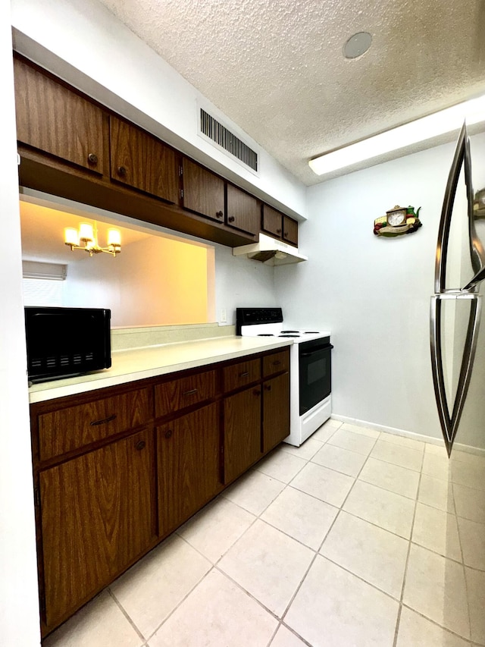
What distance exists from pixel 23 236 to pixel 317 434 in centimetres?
494

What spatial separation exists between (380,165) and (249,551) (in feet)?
9.88

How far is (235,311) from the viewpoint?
2.43 meters

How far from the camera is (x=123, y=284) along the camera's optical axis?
177 inches

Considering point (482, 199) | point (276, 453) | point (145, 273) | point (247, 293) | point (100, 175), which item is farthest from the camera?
point (145, 273)

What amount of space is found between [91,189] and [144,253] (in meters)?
3.03

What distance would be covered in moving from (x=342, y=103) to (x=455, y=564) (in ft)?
8.10

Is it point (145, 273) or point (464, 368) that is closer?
point (464, 368)

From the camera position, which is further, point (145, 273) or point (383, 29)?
point (145, 273)

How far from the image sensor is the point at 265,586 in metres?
1.06

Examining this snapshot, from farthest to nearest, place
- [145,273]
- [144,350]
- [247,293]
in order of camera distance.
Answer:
[145,273], [247,293], [144,350]

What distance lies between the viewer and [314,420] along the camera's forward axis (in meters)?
2.30

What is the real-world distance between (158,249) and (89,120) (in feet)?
9.11

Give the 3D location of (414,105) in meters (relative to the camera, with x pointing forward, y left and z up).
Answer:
(1.66, -1.14, 1.45)

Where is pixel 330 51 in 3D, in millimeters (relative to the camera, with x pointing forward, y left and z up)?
(1303, -458, 1409)

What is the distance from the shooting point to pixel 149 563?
1.16 m

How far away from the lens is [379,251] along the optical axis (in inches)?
91.4

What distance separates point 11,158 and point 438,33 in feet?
6.36

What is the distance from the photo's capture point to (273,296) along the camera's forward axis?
294 centimetres

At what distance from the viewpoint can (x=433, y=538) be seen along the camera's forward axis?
1.27 meters

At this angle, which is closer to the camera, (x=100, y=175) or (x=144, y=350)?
(x=100, y=175)

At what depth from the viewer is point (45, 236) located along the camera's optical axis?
3844 mm

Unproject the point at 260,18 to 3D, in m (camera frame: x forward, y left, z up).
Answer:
(1.15, -0.08, 1.39)
